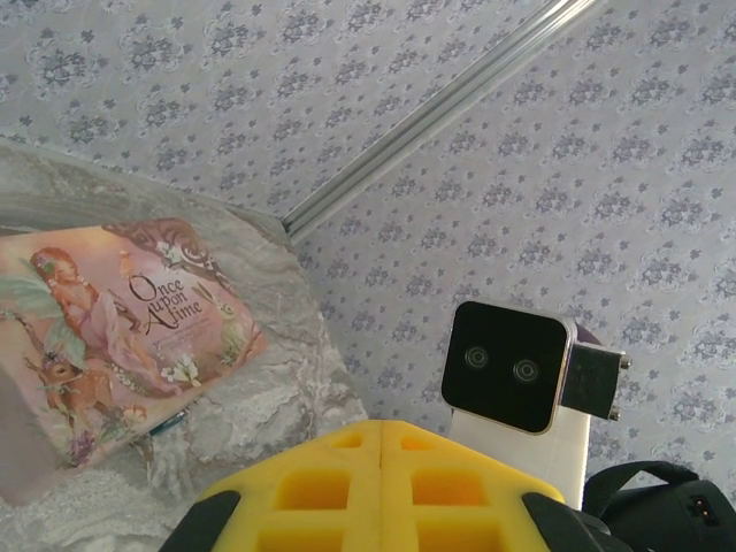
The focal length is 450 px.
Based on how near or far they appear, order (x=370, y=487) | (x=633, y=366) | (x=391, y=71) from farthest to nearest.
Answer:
(x=391, y=71) > (x=633, y=366) > (x=370, y=487)

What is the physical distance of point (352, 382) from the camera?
768 millimetres

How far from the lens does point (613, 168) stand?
67.0 cm

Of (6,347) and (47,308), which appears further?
(47,308)

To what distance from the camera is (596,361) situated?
6.03 inches

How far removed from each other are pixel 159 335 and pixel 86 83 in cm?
30.6

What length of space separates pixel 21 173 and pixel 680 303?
82.5cm

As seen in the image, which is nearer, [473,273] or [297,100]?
[297,100]

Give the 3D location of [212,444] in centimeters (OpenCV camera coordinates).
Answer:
(-17.3, 18.0, 48.2)

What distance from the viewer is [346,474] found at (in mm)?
70

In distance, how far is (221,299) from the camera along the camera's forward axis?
1.602ft

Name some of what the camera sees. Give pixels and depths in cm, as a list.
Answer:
- pink illustrated flat box [115, 322]: 37.1 cm

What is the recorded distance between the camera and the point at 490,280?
0.746 metres

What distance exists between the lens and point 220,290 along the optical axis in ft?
1.620

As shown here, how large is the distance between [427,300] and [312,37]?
1.470 ft

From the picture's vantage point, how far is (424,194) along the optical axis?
815 mm

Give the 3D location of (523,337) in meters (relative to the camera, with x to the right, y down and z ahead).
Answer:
(0.055, 0.022, 0.165)

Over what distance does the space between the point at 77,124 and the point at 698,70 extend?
2.698ft
